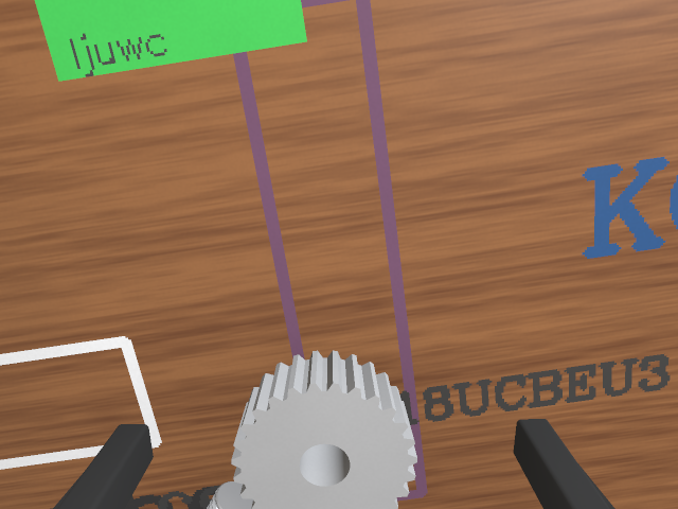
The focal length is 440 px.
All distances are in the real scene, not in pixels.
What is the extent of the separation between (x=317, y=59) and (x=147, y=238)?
0.058m

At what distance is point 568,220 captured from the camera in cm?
10.8

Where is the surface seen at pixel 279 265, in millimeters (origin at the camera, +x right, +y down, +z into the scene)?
(-15, 3, 110)

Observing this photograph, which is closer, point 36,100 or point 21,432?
point 36,100

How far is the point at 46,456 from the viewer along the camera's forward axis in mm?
123

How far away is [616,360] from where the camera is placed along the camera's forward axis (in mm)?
119

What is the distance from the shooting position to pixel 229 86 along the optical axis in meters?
0.099

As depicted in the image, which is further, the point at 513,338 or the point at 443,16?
the point at 513,338

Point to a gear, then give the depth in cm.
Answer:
(324, 418), 10.3 cm

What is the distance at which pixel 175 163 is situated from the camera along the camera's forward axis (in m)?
0.103

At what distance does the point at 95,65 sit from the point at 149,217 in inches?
1.38

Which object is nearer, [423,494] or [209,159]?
[209,159]

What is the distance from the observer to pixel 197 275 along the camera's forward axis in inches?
4.33

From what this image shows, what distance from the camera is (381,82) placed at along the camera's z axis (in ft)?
0.325

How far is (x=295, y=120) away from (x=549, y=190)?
2.48 inches

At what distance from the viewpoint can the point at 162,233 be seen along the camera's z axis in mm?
107

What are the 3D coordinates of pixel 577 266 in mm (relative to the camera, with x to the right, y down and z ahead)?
(61, 3, 111)
